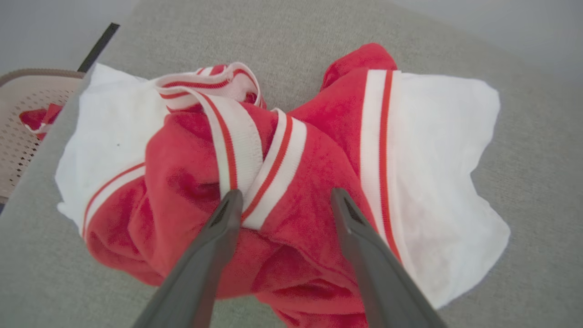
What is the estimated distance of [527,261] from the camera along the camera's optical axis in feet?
0.579

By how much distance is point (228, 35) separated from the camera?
243 mm

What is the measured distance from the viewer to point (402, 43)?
252mm

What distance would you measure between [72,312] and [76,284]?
1.9 centimetres

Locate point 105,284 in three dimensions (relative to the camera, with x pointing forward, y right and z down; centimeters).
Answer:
(15.8, -13.5, 9.3)

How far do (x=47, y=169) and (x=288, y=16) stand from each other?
0.280 m

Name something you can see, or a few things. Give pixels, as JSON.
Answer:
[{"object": "beige perforated basket", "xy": [23, 118]}]

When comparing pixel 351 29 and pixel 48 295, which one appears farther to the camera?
pixel 351 29

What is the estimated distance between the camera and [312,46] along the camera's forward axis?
0.240 metres

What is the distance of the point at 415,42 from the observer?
0.836 feet

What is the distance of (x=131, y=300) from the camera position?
156mm

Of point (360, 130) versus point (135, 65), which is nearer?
point (360, 130)

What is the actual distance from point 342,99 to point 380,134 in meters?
0.035

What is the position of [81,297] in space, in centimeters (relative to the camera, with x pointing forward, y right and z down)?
(15.5, -15.3, 10.2)

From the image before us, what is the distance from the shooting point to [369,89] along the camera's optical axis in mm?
150

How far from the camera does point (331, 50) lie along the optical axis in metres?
0.239

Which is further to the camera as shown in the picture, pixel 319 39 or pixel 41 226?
pixel 319 39

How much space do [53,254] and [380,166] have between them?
25.1 cm
